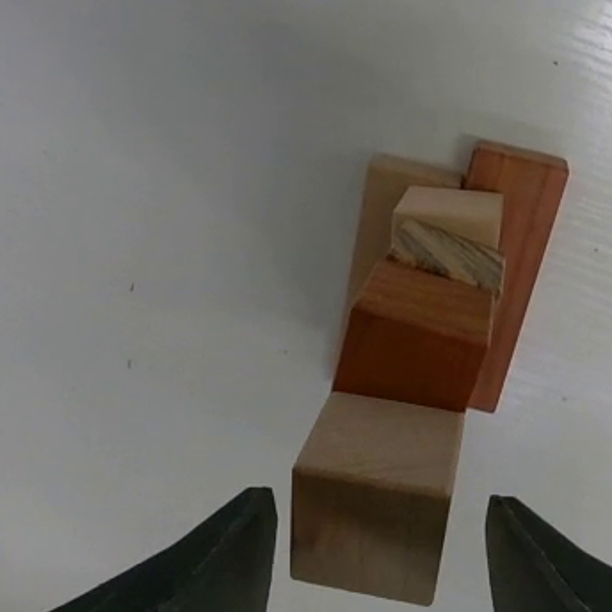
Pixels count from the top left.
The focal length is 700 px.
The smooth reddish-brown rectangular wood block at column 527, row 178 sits 21 centimetres from the camera.
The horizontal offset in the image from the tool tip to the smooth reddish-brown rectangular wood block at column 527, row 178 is 5 centimetres to the right.
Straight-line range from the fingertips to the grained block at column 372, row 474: 2 centimetres.
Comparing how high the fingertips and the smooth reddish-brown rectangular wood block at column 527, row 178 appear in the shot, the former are lower.
